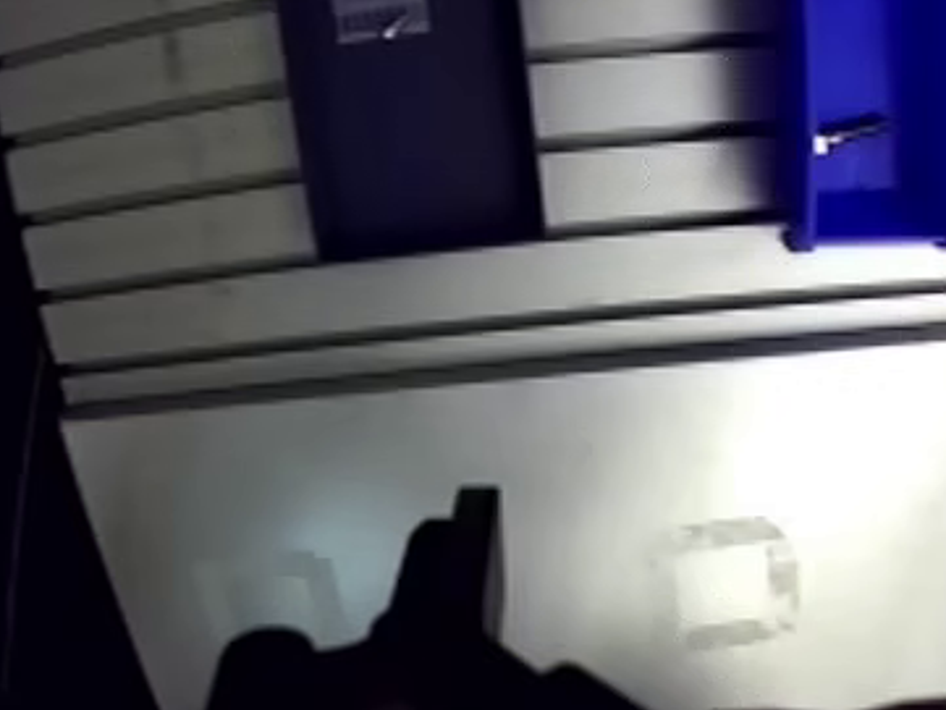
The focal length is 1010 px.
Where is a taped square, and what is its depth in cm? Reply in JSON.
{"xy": [729, 585], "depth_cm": 63.3}
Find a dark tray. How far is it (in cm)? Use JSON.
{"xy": [425, 148], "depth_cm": 53.3}
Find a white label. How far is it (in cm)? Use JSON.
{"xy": [376, 3], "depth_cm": 50.1}
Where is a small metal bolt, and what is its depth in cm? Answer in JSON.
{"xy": [852, 134], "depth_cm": 52.8}
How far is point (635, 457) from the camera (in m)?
0.60
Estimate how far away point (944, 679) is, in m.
0.67
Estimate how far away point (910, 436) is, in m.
0.59
